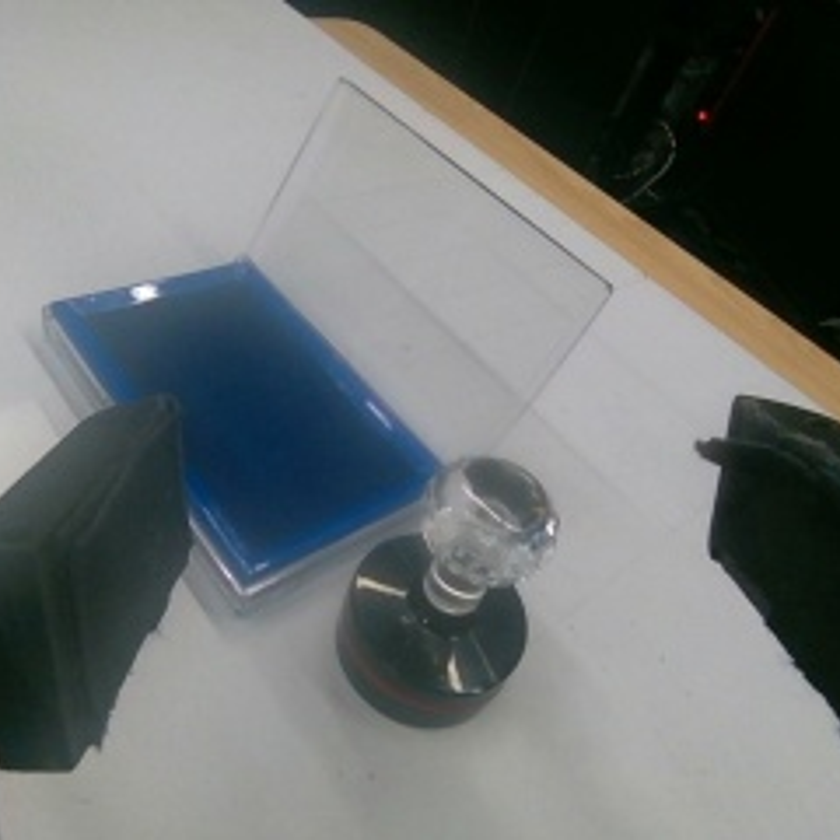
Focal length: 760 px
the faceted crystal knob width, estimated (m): 0.031
